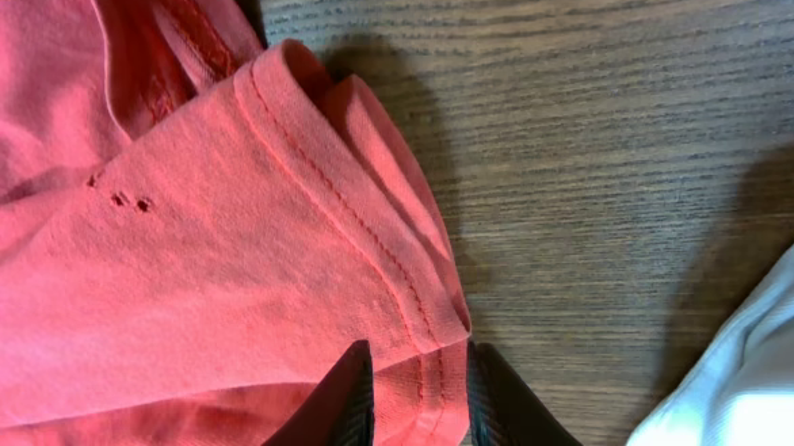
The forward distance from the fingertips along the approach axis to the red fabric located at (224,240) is 2 cm.
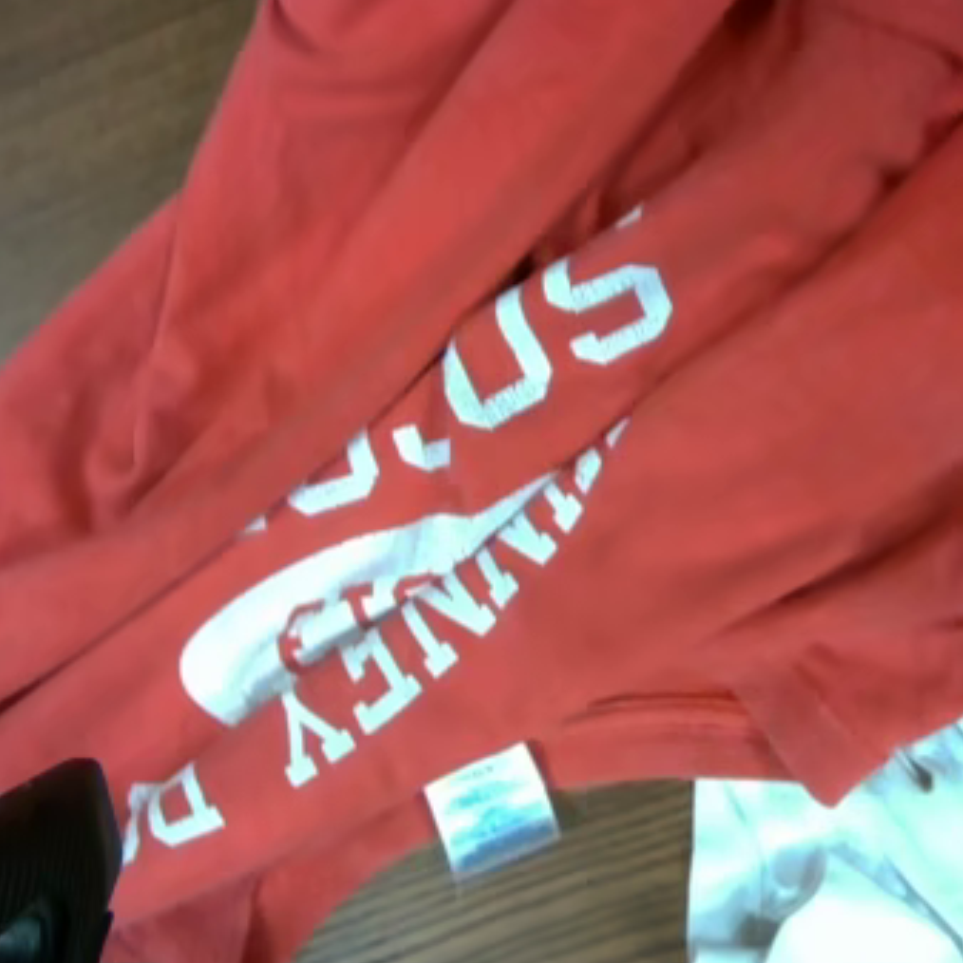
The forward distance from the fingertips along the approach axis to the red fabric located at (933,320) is 17 cm.
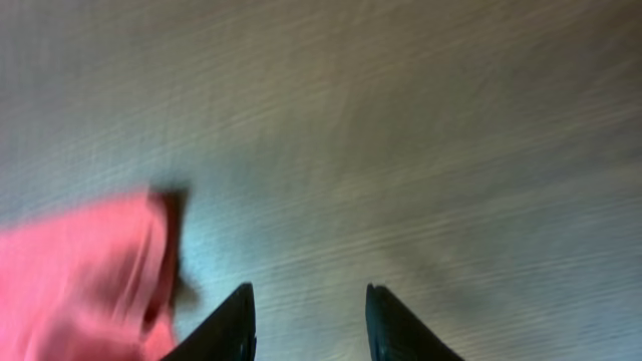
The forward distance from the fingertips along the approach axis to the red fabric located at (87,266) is 7 cm.
